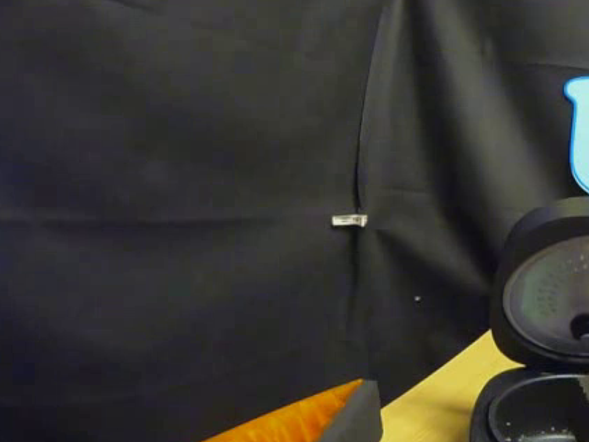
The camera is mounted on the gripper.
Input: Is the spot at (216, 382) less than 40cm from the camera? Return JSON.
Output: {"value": false}
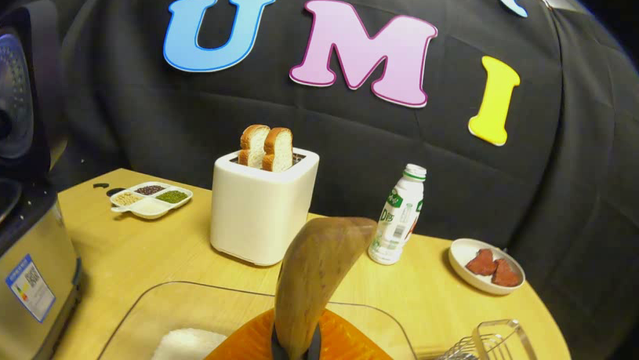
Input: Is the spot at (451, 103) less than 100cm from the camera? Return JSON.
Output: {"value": true}
